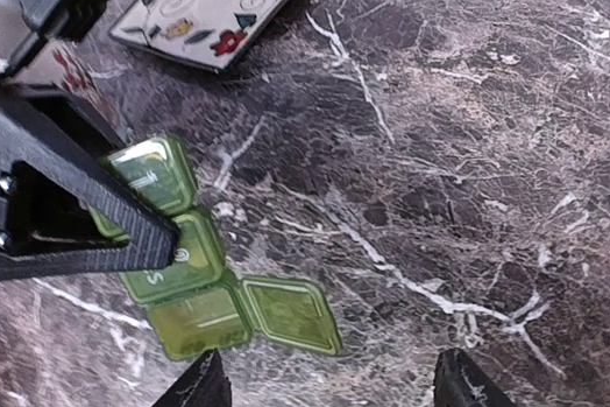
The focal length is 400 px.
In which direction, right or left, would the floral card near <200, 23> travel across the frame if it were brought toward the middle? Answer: right
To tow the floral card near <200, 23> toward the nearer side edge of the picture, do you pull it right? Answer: no
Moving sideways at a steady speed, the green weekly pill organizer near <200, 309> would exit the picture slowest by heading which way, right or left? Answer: right
